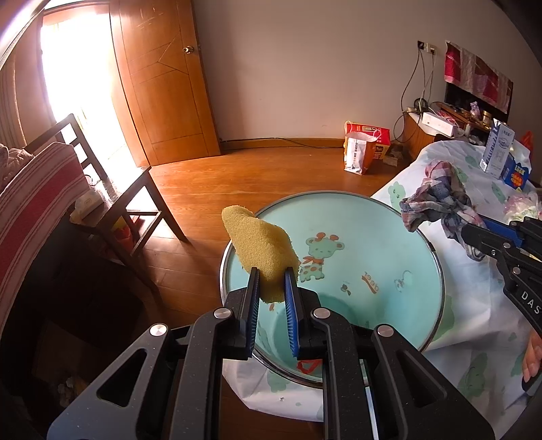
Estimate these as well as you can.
Pick the farther one: the door at column 163, row 78 or the yellow sponge at column 259, row 250.
The door

Pick the farther one: the wood floor at column 254, row 176 or the point at column 403, row 264.
The wood floor at column 254, row 176

Pick the farther one: the paper bag at column 365, row 149 or the chair at column 112, row 190.
The paper bag

Pick the farther one: the basin at column 389, row 237 or the point at column 195, row 240.
The point at column 195, row 240

Pick the farther one: the point at column 206, row 245 or the point at column 389, row 203.
The point at column 206, row 245

Pick the farther one: the point at column 429, row 238 or the point at column 193, row 297.
The point at column 193, row 297

Find the distance between the point at column 325, row 105 and the camera. Use metres.
1.428 m

How distant is the paper bag at column 365, row 149 from the chair at column 112, row 190? Use metres.
1.439 m

